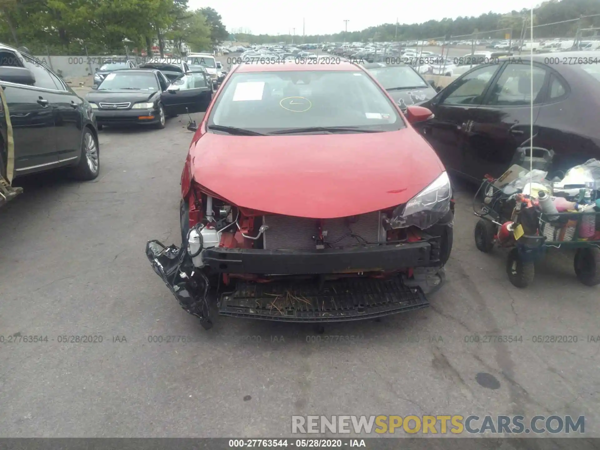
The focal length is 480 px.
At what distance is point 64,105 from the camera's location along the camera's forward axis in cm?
599

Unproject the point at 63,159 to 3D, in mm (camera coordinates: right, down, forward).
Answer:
(-2914, -802, 5961)

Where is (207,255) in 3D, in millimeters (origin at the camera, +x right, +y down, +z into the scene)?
(-570, 188, 2980)

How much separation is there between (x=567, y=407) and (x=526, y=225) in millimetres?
1451

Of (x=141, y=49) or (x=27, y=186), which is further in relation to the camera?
(x=141, y=49)

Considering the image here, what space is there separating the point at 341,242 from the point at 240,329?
95 cm

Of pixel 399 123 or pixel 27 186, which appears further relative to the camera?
pixel 27 186

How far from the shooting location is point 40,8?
3278cm

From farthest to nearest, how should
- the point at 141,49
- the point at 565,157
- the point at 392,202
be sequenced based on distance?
1. the point at 141,49
2. the point at 565,157
3. the point at 392,202

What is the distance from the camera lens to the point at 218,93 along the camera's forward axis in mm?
4602

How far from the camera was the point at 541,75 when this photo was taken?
497 centimetres

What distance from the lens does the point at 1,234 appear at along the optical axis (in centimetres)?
506

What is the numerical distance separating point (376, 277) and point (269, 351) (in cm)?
88

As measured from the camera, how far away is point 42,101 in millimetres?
5336

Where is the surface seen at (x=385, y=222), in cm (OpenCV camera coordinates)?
(56, -1, 318)

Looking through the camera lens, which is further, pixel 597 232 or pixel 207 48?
pixel 207 48

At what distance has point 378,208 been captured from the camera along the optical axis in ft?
9.74

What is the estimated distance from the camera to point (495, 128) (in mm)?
5238

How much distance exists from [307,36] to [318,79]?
78.5 m

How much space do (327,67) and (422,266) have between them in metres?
2.68

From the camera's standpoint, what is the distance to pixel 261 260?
293 cm

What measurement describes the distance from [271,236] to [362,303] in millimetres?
742

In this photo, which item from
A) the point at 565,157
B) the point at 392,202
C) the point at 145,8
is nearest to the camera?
the point at 392,202
